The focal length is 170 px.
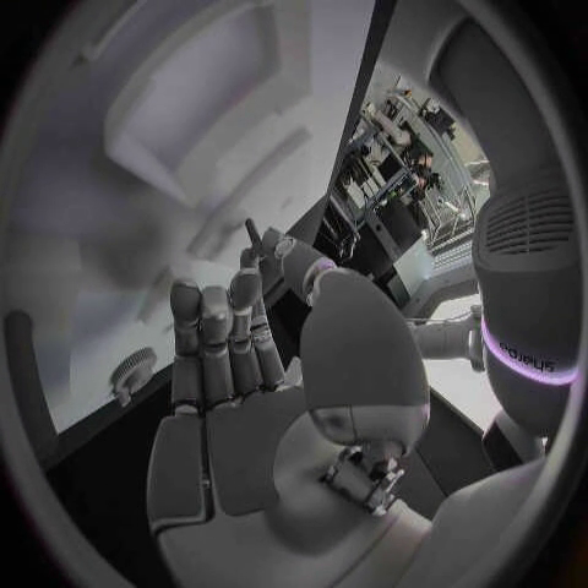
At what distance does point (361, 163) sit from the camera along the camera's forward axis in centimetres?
101.5

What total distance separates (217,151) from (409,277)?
140.08 inches

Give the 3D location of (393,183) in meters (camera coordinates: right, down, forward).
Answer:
(0.736, -0.622, 0.926)

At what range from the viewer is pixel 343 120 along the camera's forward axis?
11.2cm

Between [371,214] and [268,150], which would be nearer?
[268,150]

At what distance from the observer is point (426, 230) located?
2.231 meters

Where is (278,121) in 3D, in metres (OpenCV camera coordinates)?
(-0.006, -0.079, 0.075)

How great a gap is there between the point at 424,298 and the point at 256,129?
3318 mm

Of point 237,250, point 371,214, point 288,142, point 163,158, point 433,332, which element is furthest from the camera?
point 371,214

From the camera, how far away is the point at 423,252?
242.7 cm

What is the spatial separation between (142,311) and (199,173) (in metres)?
0.098

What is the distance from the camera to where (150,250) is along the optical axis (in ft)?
0.241

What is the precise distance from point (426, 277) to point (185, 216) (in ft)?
11.937

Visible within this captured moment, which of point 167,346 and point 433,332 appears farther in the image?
point 433,332

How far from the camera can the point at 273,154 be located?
0.314 ft

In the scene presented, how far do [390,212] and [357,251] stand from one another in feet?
1.083

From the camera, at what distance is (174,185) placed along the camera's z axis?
0.201 feet

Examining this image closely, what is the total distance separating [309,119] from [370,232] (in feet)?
3.580

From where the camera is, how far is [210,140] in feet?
0.186

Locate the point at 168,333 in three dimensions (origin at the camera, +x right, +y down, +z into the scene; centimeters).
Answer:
(-15.0, 4.0, 17.2)

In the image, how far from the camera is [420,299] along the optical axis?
239.6 cm

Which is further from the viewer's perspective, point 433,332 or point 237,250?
point 433,332

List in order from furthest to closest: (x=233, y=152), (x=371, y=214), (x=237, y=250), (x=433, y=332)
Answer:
(x=371, y=214) > (x=433, y=332) > (x=237, y=250) > (x=233, y=152)
